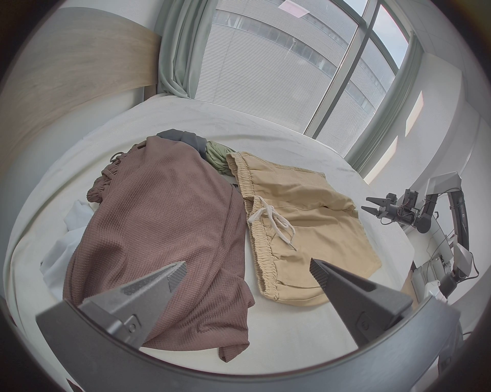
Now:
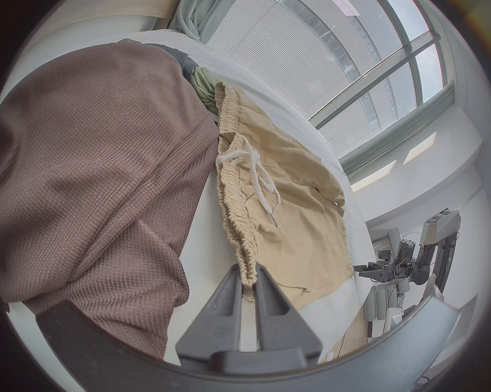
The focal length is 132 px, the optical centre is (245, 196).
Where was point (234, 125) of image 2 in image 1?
[250, 187]
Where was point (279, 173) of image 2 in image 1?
[290, 209]
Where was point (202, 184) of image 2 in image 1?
[244, 237]
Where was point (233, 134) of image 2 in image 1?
[252, 197]
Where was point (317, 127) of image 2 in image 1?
[316, 133]
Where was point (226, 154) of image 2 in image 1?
[252, 214]
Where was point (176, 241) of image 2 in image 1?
[240, 273]
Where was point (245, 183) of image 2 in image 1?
[268, 228]
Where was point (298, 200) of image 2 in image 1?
[309, 223]
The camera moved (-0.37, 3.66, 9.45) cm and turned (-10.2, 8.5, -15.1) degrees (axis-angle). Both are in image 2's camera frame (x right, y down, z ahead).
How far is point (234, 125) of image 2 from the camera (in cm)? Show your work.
Same point in image 1: (250, 187)
Lens distortion: too large to triangulate
Estimated depth: about 17.8 cm
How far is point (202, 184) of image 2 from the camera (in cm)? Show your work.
Same point in image 1: (244, 237)
Lens distortion: small
With the camera's turn undone = (244, 237) rotated by (10.2, -8.5, 15.1) degrees = (217, 209)
Disparity in y = 209 - 184 = 25 px
Pixels from centre = 209 - 196 = 13 px
Depth = (focal length * move down - pixels from centre * move ahead) / disparity = (132 * 3.66 - 13 * 9.45) / 25 = (483.12 - 122.85) / 25 = 360.27 / 25 = 14.4 cm
